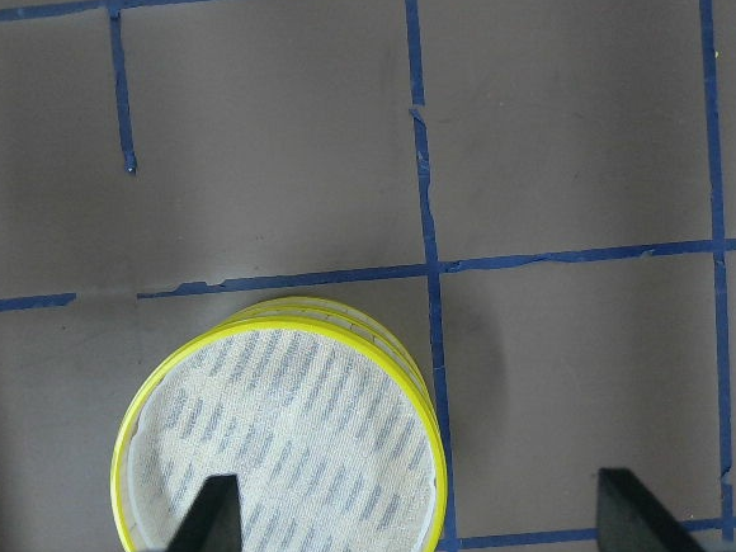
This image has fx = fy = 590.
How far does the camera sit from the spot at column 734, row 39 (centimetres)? Around 47.1 cm.
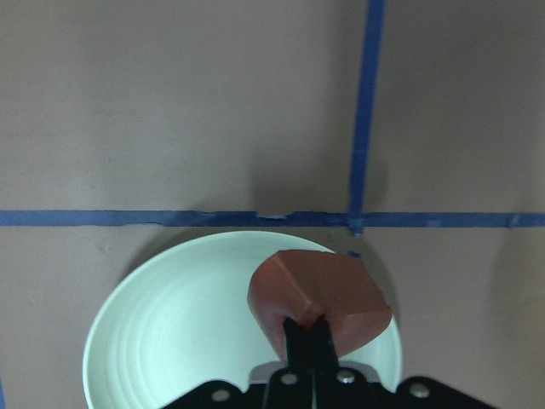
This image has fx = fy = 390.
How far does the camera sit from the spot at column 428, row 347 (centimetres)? Around 31.2 cm.
